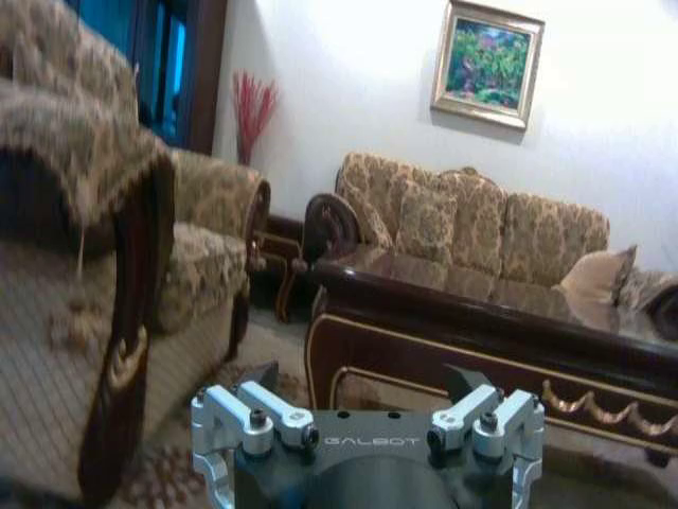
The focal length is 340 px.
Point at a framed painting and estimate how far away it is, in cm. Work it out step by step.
Position in the image: (488, 53)
Edge pixels: (439, 54), (535, 74)
Size in the image = √((535 − 439)² + (74 − 54)²) = 98 px
Real size ≈ 78.5 cm
Depth = focal length × real size / size in the image = 340 × 78.5 / 98 = 272.3 cm
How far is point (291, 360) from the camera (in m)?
1.722
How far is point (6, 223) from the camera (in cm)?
59.9
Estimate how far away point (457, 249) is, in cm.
251.5
